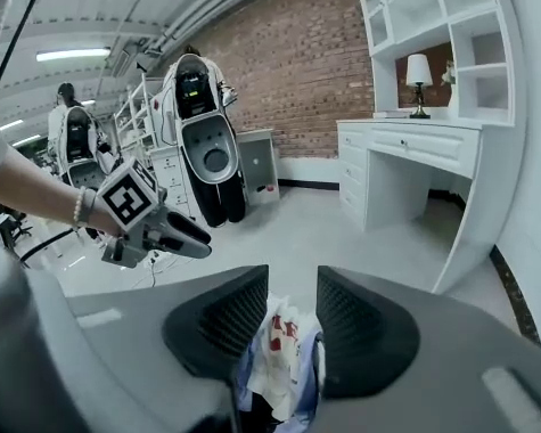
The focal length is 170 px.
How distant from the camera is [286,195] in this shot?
189.4cm

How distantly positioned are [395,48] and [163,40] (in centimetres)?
317.6

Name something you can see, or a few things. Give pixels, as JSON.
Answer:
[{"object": "clothes", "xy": [278, 353]}]

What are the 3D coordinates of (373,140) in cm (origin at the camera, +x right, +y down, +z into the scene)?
(53.0, -37.5, 73.4)

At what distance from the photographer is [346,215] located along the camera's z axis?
1.328m

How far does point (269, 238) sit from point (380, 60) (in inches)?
64.66

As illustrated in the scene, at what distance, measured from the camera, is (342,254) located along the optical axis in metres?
0.998

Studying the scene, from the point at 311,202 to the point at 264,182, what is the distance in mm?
552

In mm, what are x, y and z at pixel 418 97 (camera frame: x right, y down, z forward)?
(858, -650, 623)

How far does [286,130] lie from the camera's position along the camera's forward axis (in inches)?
70.05

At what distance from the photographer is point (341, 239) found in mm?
1109

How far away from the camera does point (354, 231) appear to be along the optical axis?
1148 mm

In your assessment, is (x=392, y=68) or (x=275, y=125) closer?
(x=392, y=68)

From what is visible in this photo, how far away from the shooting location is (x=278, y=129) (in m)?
1.823

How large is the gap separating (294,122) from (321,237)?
128.0cm

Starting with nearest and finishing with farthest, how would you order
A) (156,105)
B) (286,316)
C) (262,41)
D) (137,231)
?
(137,231) → (286,316) → (262,41) → (156,105)

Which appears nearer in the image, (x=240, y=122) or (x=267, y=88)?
(x=267, y=88)

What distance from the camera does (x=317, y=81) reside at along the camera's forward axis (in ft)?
4.321
